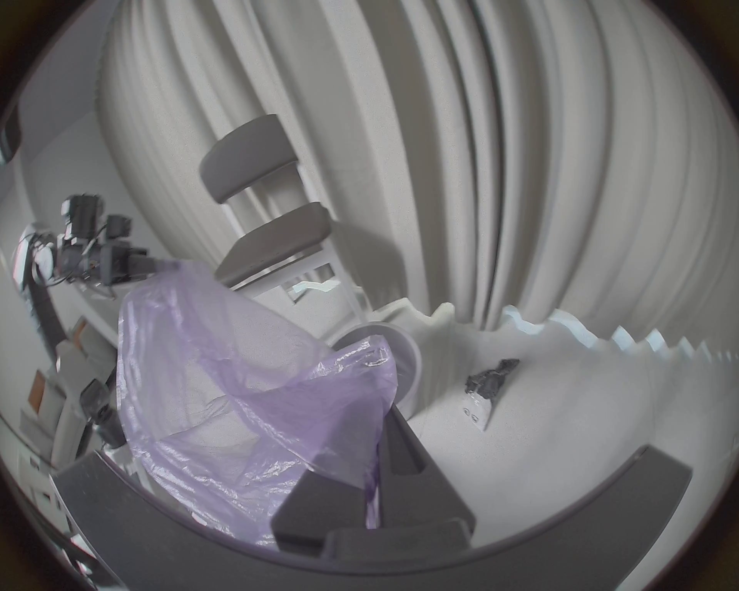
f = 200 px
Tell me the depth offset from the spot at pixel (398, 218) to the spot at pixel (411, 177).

-0.142 metres

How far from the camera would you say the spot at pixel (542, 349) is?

0.503 metres

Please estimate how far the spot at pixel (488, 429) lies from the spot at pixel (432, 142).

0.720 metres

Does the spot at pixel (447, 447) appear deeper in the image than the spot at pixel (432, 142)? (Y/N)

Y

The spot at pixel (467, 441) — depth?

0.416 metres

